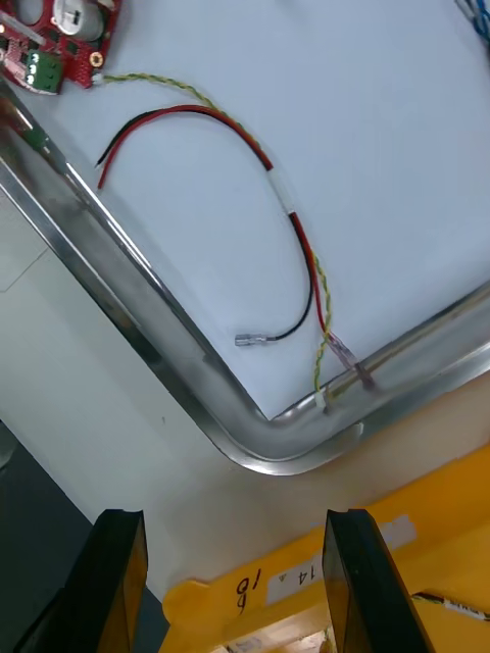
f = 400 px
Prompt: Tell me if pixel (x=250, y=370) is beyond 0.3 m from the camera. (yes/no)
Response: No

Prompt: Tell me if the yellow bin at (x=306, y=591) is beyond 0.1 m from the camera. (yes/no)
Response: Yes

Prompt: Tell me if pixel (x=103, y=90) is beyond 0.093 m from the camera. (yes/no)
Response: Yes

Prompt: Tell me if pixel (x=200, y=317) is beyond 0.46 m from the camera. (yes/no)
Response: No

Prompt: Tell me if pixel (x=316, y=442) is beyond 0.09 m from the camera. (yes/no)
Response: Yes

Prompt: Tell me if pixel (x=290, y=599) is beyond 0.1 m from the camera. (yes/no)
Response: Yes

